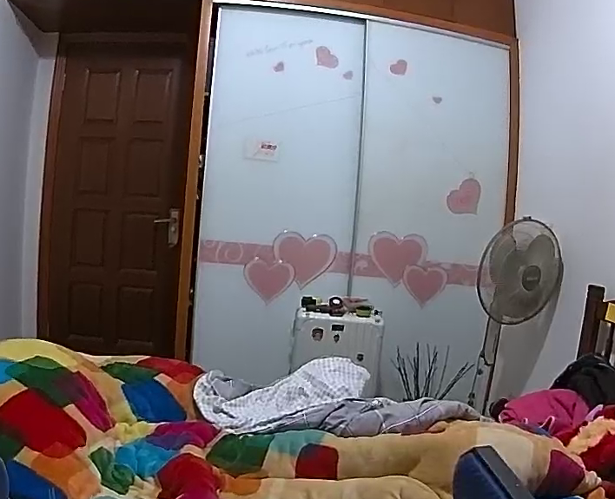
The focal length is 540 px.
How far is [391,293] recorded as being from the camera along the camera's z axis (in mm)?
2448

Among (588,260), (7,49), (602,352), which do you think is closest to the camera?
(602,352)

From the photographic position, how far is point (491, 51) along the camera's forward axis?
8.169 feet

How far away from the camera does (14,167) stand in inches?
100.52

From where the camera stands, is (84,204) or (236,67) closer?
(236,67)

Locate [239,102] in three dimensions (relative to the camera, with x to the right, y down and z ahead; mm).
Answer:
(-294, -667, 2346)

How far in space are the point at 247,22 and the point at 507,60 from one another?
1.315 metres

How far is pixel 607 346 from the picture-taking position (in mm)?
1617

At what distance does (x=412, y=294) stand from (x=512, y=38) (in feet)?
4.688

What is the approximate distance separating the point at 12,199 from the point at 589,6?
9.655 feet

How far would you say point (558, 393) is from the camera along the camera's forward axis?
1.514m

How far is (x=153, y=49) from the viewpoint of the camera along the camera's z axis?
285.6cm

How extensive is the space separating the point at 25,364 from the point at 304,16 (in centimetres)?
201.1

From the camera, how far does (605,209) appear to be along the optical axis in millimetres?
1775

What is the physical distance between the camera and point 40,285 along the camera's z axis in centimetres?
281.2

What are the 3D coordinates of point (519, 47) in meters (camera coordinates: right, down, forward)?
(1.110, -1.044, 2.459)

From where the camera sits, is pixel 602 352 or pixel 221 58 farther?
pixel 221 58

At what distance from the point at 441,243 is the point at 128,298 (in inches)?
67.26

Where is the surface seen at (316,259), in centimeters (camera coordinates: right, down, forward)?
(4.1, 4.6, 241.1)

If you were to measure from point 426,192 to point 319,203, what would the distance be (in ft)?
1.690

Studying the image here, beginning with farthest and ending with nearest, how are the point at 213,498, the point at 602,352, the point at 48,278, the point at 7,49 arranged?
the point at 48,278, the point at 7,49, the point at 602,352, the point at 213,498

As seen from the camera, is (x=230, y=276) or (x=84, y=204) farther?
(x=84, y=204)

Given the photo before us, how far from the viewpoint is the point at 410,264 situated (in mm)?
2458
